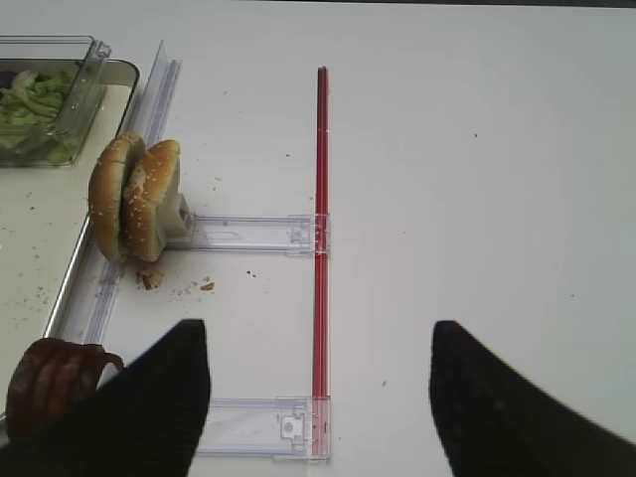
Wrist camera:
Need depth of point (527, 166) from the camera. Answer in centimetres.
41.3

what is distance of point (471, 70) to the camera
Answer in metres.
0.488

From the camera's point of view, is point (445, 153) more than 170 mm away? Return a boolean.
True

